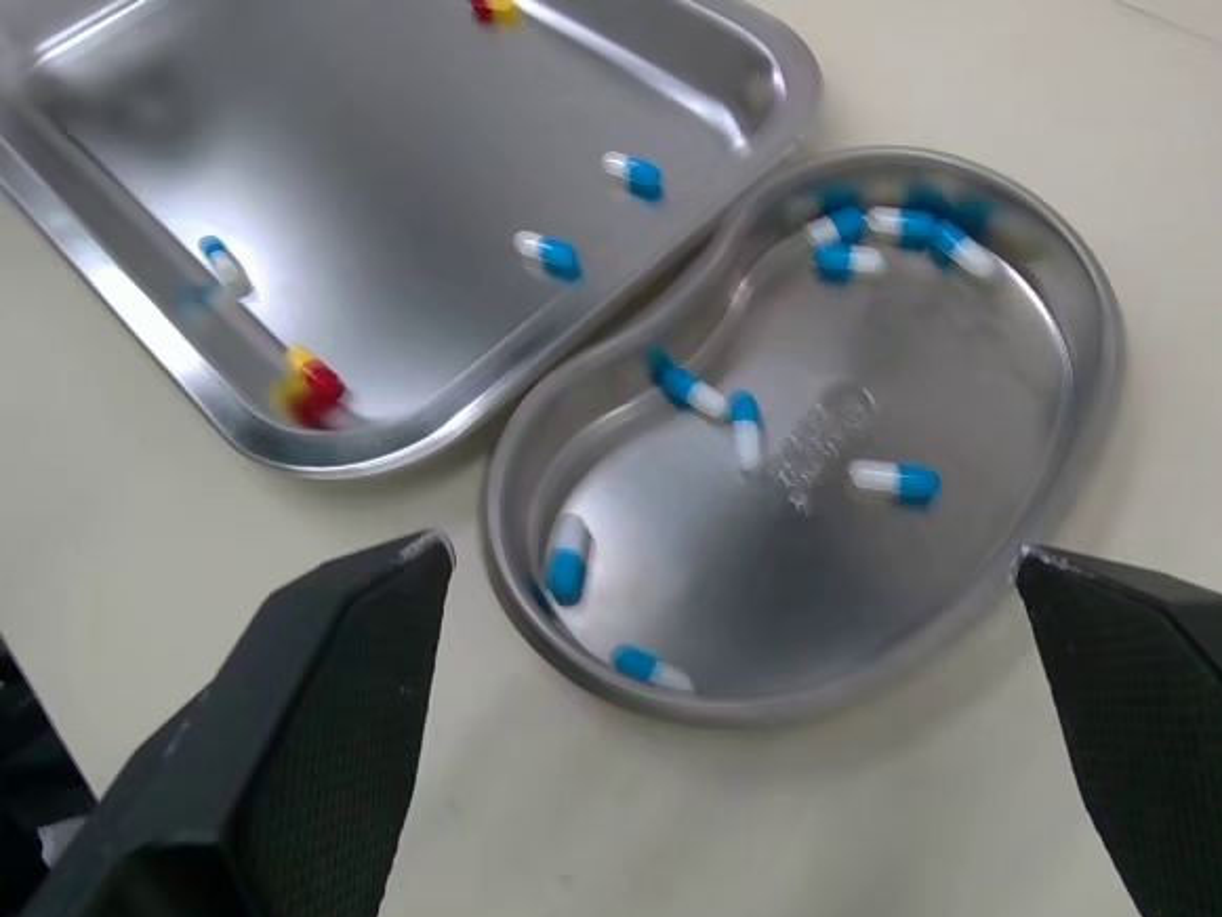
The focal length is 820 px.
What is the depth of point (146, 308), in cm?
23.1
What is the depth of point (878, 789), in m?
0.174
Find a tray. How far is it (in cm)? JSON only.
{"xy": [796, 589], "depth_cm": 20.0}
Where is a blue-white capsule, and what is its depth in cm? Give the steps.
Position in the image: (634, 661)
Endpoints: (613, 652), (692, 691)
Apparent span = sqrt((692 - 613)^2 + (691 - 652)^2) = 88 px
True span ≈ 2.0 cm
Depth = focal length * true span / apparent span = 820 * 2.0 / 88 = 18.6 cm
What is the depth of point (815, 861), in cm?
16.9
